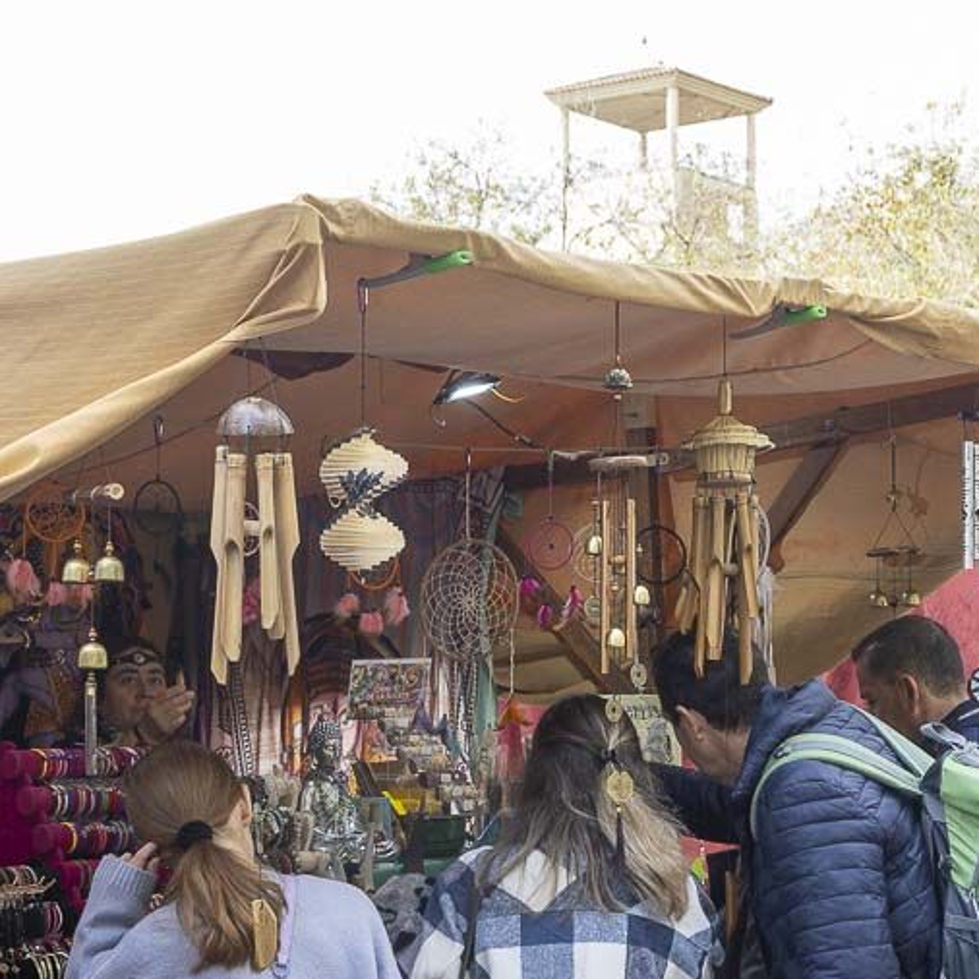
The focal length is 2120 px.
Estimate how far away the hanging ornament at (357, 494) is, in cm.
434.0
